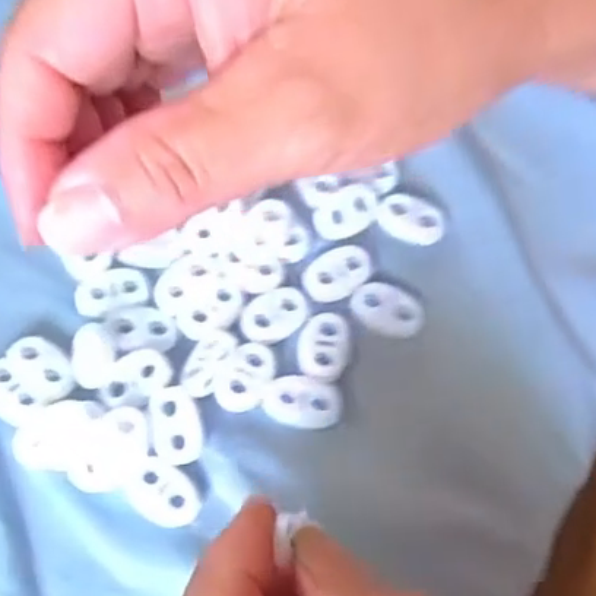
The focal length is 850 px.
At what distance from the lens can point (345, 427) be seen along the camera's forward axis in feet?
0.834

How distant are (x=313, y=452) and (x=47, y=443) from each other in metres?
0.077

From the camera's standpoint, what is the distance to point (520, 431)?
0.860 ft

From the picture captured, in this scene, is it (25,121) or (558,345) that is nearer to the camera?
(25,121)

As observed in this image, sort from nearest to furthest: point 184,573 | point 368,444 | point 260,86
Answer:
point 260,86 → point 184,573 → point 368,444

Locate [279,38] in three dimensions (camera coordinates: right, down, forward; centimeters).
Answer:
(-0.4, -4.7, 16.7)

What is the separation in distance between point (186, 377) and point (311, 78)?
10.7 cm

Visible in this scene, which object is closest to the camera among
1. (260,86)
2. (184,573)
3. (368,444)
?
(260,86)

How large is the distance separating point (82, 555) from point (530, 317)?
0.508 ft

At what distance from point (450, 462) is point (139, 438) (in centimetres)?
9.1

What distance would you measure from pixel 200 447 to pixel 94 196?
3.61 inches

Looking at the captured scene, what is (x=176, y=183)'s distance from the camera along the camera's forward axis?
0.169 m

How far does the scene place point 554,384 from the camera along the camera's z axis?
0.271 metres

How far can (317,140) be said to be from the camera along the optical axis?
0.558 feet

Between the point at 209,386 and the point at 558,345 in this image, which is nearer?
the point at 209,386

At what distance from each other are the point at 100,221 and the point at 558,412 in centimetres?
15.8

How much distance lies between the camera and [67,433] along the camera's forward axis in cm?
23.2

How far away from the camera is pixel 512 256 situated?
0.283m

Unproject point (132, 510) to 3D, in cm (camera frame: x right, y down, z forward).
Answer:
(-4.6, 5.9, 23.0)

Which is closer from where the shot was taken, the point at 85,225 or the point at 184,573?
the point at 85,225

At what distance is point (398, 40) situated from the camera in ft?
0.554

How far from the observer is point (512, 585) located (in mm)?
236

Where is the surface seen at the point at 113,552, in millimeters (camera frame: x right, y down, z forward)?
(-50, 70, 225)
